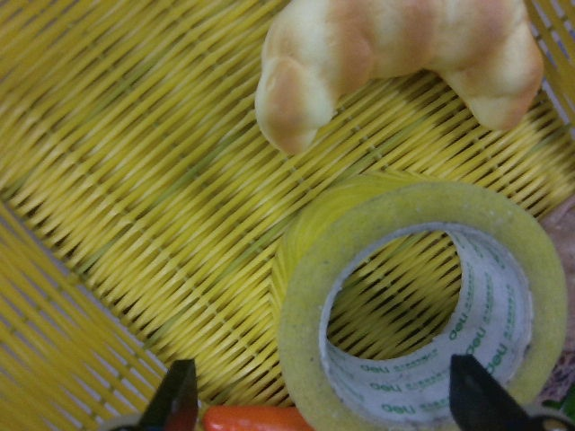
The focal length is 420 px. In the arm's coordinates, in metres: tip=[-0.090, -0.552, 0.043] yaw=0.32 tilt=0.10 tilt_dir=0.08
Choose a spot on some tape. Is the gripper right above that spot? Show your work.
Tape: at (508, 318)
Spot straight below the gripper: (320, 366)
Error right in the image: about 0.077 m
Error up in the image: about 0.013 m
Image right, in the arm's axes = (cos(yaw), sin(yaw)) = (cos(0.32), sin(0.32)) = (0.949, 0.315)
Image up, in the arm's axes = (-sin(yaw), cos(yaw)) = (-0.315, 0.949)
Move = error right * image right + error up * image up = 0.077 * (0.949, 0.315) + 0.013 * (-0.315, 0.949) = (0.069, 0.037) m
New position = tip + move = (-0.090, -0.552) + (0.069, 0.037) = (-0.021, -0.515) m
Distance to move = sqrt(0.069^2 + 0.037^2) = 0.078 m
Lined up (within 0.02 m)? 0.078 >= 0.02, so no
